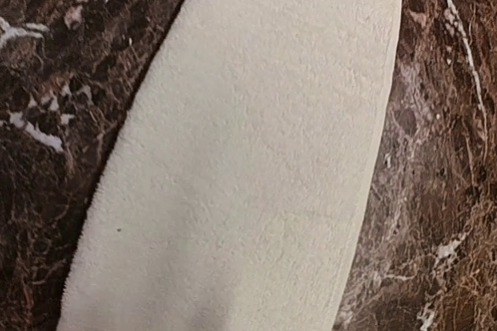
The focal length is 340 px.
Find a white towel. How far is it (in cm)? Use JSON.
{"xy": [218, 242], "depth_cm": 15.2}
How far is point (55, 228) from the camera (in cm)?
14.7
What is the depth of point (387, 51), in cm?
18.4
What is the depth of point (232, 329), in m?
0.144
